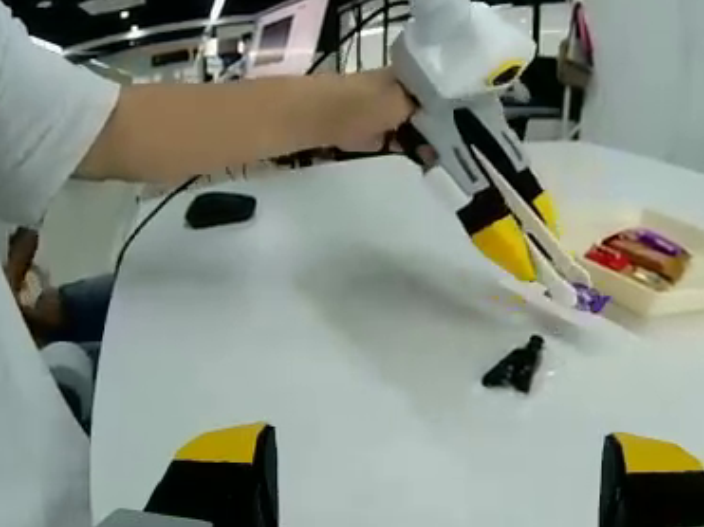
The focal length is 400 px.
### Need the farther of the point at x=344, y=397 and the point at x=361, y=522 from the camera. Reply in plain English.
The point at x=344, y=397 is further away.

### What's the as-the-crow-flies distance from the purple candy at pixel x=589, y=296 to the point at x=312, y=344? Reply in plain English.
Just about 18.9 centimetres.

### Is it more than 15 centimetres from the camera to the point at x=312, y=344?
Yes

### Which is the closer of the two, the point at x=137, y=287 or the purple candy at pixel x=589, y=296? Reply in plain English.
Looks like the purple candy at pixel x=589, y=296.

